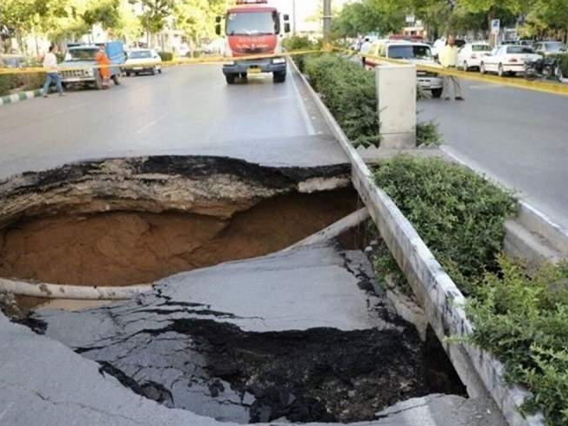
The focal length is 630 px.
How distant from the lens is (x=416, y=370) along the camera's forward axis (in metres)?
4.42

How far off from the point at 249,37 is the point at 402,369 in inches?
816

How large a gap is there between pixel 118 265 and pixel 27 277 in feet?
4.18

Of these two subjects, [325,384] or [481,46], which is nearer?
[325,384]

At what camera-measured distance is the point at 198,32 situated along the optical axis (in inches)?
2312

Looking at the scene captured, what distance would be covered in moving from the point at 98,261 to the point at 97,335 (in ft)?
12.9

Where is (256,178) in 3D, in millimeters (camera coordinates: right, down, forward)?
(-369, -462, 8432)

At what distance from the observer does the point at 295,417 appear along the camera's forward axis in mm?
4090

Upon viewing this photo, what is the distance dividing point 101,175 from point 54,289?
1841 millimetres

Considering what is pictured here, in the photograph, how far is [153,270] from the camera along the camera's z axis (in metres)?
8.97

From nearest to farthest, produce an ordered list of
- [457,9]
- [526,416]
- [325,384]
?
[526,416] < [325,384] < [457,9]

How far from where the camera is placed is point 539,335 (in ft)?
9.59

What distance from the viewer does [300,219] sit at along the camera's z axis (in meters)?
8.89

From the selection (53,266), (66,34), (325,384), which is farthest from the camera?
(66,34)

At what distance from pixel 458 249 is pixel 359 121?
4.52m

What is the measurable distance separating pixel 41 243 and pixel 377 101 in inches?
205

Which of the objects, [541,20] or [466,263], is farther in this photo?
[541,20]

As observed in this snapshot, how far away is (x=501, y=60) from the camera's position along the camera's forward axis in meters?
28.7

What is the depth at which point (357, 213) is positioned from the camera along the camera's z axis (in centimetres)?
732

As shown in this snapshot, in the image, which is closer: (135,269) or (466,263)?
(466,263)

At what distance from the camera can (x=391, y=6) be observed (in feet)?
130

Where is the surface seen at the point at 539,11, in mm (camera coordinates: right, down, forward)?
(13472, -10637, 33165)

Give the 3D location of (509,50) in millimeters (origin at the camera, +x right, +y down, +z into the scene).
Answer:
(10413, -7498, 28975)
